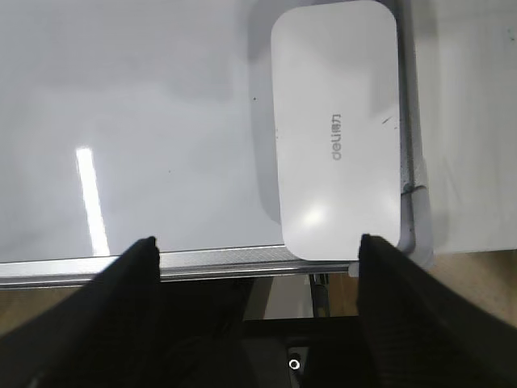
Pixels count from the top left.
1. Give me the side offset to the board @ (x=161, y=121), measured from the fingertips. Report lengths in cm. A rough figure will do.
6 left
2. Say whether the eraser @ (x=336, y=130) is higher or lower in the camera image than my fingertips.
higher
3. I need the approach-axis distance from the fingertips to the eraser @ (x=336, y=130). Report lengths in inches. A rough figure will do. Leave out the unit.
4
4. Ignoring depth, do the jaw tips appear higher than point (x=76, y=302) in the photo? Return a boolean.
true
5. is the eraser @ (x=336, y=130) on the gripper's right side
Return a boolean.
true
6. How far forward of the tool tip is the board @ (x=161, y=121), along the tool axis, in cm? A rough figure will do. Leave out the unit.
15
